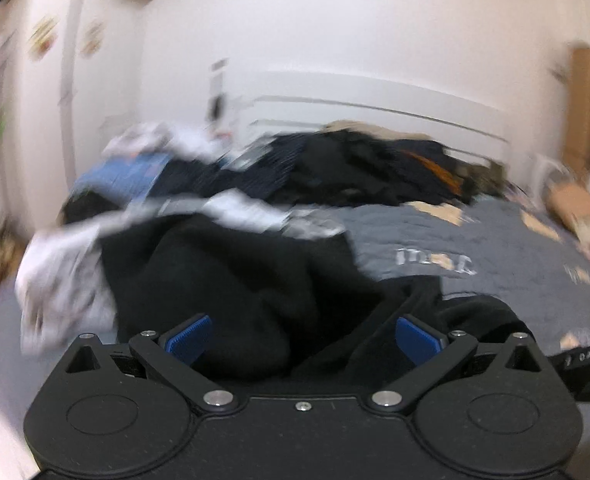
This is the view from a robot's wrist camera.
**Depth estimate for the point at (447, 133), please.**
1.55m

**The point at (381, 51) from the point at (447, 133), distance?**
0.67m

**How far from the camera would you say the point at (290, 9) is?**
1.47m

